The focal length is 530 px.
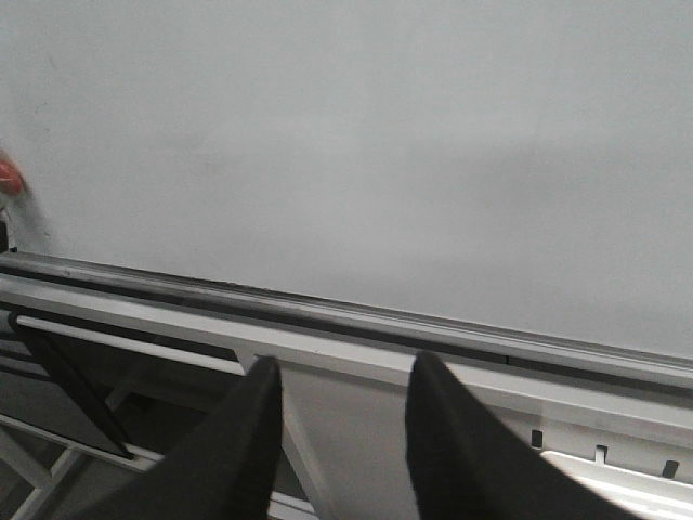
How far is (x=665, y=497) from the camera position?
347 mm

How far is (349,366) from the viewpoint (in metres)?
0.380

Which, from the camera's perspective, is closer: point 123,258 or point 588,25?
point 588,25

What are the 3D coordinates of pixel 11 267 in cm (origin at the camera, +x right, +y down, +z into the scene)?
(-29.9, 1.6, 47.2)

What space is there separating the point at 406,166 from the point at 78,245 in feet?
0.944

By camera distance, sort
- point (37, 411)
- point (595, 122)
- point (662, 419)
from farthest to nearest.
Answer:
point (37, 411), point (662, 419), point (595, 122)

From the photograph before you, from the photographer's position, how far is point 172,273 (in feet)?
1.280

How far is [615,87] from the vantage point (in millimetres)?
193

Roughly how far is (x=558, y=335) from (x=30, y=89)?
0.326 meters

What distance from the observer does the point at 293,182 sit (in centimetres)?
28.2

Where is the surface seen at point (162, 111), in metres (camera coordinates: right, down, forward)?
(-0.099, -0.073, 0.282)

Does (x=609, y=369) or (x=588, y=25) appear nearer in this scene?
(x=588, y=25)

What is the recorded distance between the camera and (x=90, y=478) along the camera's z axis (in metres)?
1.254

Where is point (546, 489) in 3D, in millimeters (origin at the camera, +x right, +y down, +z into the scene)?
(24, 30, 67)

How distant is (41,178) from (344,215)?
225mm

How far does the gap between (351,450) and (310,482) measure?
0.103 metres

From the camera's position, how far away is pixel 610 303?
0.258 m

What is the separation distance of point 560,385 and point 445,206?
146 millimetres

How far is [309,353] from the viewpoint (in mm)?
387

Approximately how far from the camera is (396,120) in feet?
0.770

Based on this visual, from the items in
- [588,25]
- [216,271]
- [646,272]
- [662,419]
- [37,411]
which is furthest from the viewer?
[37,411]

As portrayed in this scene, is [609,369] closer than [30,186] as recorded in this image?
Yes

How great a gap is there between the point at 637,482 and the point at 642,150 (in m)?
0.255
